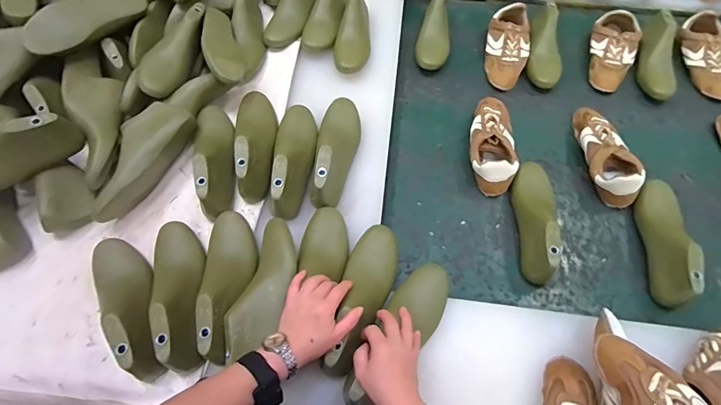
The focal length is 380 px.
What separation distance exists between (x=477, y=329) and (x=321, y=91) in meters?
0.57

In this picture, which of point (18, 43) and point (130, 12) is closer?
point (18, 43)

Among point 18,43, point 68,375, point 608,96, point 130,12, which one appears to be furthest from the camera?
point 608,96

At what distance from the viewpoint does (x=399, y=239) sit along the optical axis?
0.72 metres

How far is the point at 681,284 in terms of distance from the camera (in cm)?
62.6

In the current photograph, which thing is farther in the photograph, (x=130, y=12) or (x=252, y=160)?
(x=130, y=12)

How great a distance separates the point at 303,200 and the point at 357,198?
0.336 feet

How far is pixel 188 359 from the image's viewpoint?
55.1 cm

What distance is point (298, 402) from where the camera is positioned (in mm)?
516

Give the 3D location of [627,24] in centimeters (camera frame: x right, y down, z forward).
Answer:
(65.3, -43.6, 91.6)

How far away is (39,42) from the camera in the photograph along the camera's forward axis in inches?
27.42

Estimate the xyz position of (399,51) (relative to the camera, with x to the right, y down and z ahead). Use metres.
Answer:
(0.098, -0.377, 0.937)

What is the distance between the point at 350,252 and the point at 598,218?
50.3 cm

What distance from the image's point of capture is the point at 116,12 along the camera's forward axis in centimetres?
79.0

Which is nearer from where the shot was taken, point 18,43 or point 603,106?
point 18,43

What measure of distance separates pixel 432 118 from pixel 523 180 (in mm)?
252

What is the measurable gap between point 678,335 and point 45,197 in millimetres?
1084

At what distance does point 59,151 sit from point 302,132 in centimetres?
42.0

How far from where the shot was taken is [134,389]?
1.825ft

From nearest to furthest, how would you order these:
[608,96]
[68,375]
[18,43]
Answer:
[68,375]
[18,43]
[608,96]

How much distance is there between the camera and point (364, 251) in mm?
630

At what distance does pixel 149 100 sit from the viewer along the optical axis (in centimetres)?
73.4

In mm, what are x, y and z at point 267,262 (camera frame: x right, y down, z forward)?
(-147, 96, 596)
